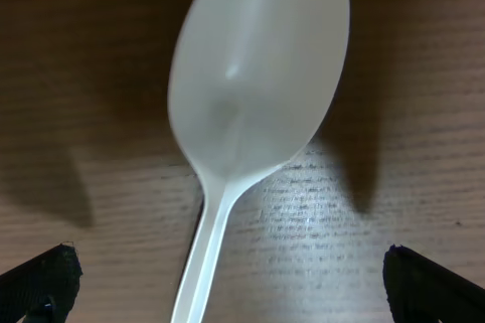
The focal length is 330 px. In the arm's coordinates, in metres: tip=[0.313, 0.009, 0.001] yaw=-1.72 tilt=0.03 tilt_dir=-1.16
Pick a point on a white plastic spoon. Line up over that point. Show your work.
White plastic spoon: pixel (258, 63)
Spot straight below the gripper: (224, 233)
Error right in the picture ≈ 0.007 m
Error up in the picture ≈ 0.057 m
Picture right, in the arm's axes = (cos(yaw), sin(yaw)) = (cos(-1.72), sin(-1.72)) = (-0.149, -0.989)
Picture up, in the arm's axes = (-sin(yaw), cos(yaw)) = (0.989, -0.149)
Move = error right × picture right + error up × picture up = 0.007 × (-0.149, -0.989) + 0.057 × (0.989, -0.149) = (0.055, -0.015) m
New position = tip + move = (0.313, 0.009) + (0.055, -0.015) = (0.368, -0.006) m
Length of the move = √(0.055² + (-0.015)²) = 0.057 m
Lined up before moving (within 0.02 m)? 0.057 ≥ 0.02, so no
